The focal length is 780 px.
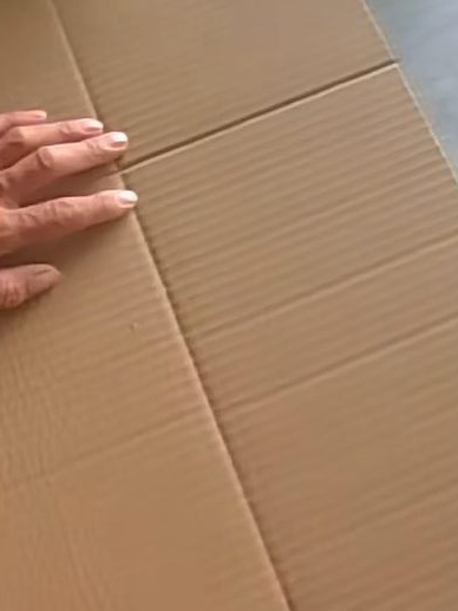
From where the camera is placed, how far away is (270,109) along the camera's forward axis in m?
0.495

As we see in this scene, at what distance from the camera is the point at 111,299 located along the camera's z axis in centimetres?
47.5

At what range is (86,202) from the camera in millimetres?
465

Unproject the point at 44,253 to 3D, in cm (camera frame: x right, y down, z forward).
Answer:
(-11.5, -3.3, 48.1)

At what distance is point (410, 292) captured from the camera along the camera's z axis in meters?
0.474

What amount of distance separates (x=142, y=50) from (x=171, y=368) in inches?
8.32

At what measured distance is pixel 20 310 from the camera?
474 mm

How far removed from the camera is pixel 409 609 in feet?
1.442

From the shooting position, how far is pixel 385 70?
1.626 feet

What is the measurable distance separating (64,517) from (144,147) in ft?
0.746

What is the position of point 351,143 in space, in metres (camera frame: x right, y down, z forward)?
(0.079, -0.104, 0.493)

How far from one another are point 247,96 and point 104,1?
0.122 metres

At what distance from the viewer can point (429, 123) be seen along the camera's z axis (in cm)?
49.1

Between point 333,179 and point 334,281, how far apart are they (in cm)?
6.7

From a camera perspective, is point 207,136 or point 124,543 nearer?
point 124,543

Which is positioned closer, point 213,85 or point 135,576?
point 135,576

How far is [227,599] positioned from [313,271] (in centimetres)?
18.9

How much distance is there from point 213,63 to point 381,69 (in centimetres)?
11.1

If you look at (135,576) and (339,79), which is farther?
(339,79)

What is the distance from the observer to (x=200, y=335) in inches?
18.60

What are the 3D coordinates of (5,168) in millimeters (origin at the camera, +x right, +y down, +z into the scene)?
(-135, -83, 459)
